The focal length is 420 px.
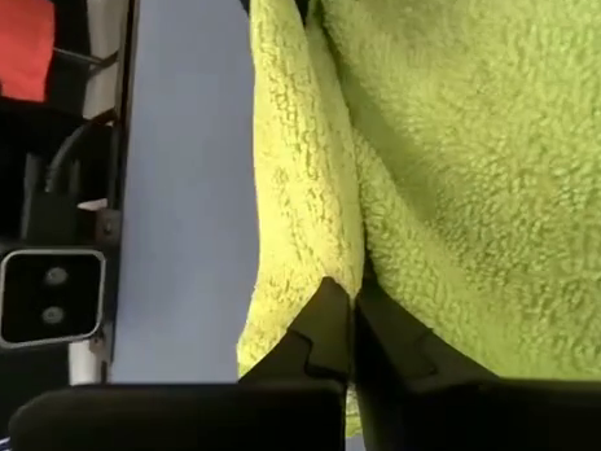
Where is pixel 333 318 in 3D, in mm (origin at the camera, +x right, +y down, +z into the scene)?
(6, 18, 80)

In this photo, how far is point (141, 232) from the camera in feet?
0.689

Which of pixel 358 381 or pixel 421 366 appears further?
pixel 358 381

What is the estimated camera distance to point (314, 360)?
2.49 inches

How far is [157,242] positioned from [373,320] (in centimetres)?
14.9

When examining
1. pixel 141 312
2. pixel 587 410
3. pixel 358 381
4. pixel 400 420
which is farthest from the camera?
pixel 141 312

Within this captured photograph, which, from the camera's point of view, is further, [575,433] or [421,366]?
[421,366]

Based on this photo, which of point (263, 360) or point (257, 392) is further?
point (263, 360)

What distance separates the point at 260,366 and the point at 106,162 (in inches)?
7.88

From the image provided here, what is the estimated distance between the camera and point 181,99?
0.193m

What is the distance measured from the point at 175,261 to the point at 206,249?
0.022 meters

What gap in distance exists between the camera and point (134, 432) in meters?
0.035

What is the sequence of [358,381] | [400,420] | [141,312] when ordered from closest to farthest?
[400,420] < [358,381] < [141,312]

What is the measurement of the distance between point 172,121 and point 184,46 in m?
0.035

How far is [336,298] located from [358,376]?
17 mm

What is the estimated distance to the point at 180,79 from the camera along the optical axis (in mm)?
194

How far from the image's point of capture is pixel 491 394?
3.9 centimetres

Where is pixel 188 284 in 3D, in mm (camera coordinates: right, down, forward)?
(-51, 27, 189)

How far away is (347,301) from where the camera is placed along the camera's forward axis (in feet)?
0.291

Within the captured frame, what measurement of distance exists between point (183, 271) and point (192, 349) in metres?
0.035

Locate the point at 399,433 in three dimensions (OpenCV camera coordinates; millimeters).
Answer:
(15, 31, 62)

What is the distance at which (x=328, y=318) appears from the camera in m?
0.079

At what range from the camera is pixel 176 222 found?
7.65 inches
